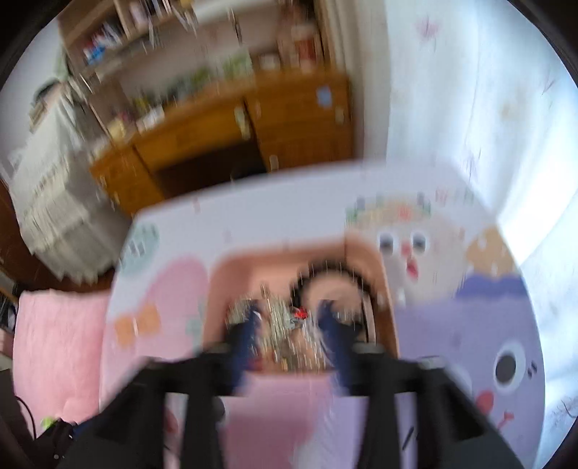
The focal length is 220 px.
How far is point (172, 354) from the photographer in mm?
231

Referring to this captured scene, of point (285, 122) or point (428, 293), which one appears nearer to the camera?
point (428, 293)

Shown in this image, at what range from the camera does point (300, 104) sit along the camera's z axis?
61.2cm

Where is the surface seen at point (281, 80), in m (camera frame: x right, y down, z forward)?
(-0.029, -0.554, 0.574)

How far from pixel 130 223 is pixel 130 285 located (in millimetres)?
1048

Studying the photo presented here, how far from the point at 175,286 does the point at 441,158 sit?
524mm

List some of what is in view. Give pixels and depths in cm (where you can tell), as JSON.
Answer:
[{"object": "box", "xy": [224, 289], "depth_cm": 24.6}, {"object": "chains", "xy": [278, 318]}, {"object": "black bracelet", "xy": [325, 278]}]

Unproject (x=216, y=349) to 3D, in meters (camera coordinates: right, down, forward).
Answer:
(-0.029, 0.041, 0.079)

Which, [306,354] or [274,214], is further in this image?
[274,214]

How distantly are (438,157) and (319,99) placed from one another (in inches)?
17.28

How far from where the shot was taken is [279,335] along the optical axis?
0.210m

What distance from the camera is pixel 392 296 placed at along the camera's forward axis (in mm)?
223

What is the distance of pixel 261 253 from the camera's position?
0.237 meters

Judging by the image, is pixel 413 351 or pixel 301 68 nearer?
pixel 413 351

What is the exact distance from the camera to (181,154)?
2.421ft

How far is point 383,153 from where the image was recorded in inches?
18.37

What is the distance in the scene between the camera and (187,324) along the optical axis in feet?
0.825

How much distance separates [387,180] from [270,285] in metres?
0.246
